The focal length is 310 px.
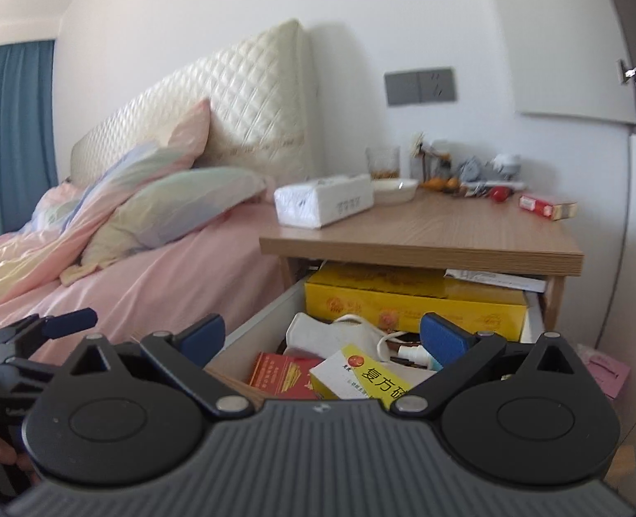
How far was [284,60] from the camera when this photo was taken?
0.630 m

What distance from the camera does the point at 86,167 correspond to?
1.190m

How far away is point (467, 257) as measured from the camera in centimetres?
27.8

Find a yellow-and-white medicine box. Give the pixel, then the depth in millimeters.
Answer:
[367, 375], 245 millimeters

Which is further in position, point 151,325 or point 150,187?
point 150,187

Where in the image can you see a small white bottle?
(415, 352)

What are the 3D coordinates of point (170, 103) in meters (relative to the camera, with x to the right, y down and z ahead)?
(-0.479, -0.492, 0.811)

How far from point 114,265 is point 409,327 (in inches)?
16.28

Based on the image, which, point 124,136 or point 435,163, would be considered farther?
point 124,136

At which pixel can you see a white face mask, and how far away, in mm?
(330, 332), 327 mm

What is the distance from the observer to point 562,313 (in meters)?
0.618

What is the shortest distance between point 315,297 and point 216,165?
56.8 cm

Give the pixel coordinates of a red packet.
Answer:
(283, 371)

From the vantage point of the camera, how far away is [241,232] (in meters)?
0.542

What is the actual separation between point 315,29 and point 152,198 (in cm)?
61.4

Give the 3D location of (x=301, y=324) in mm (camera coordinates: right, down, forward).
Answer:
(-17, 71, 323)

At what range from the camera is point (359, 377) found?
0.244 meters

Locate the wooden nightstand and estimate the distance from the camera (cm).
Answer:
[433,239], 30.8 cm

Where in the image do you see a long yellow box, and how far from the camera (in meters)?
[413,301], 0.326 meters

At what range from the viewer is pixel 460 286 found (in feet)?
1.089

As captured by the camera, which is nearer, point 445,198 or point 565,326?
point 445,198

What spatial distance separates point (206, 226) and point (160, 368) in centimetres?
48.6

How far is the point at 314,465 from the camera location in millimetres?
42
